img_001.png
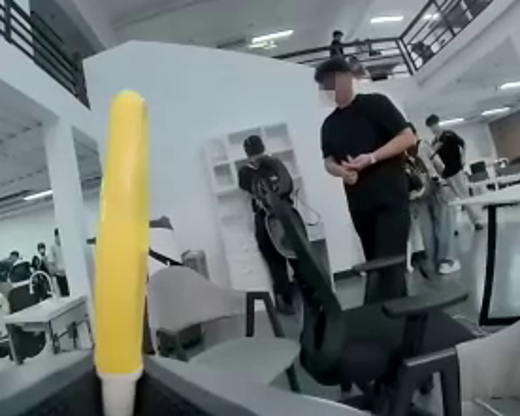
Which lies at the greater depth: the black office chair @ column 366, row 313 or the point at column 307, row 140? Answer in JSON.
{"result": "point at column 307, row 140"}
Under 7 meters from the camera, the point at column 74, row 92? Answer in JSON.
{"result": true}
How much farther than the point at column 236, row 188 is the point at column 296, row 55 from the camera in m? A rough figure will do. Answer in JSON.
{"result_m": 1.9}
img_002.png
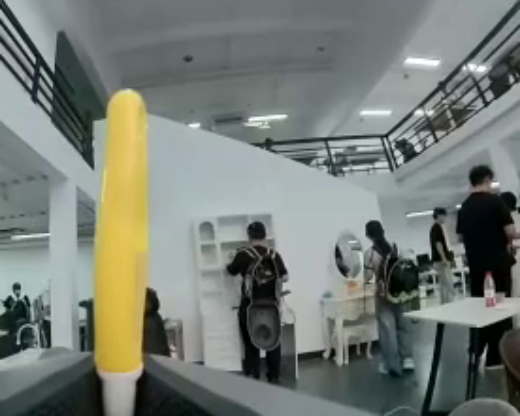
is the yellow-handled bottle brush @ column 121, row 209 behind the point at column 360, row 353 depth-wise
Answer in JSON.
{"result": false}
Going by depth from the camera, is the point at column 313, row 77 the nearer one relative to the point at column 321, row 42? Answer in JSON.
{"result": false}
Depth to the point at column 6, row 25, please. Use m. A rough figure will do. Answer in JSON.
{"result_m": 1.7}
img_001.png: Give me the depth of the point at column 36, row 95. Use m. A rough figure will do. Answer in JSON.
{"result_m": 2.0}
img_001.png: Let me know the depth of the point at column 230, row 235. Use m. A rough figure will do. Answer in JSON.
{"result_m": 3.1}
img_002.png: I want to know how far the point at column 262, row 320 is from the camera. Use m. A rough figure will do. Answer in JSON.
{"result_m": 2.7}
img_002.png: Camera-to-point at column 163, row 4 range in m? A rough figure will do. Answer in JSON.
{"result_m": 4.1}
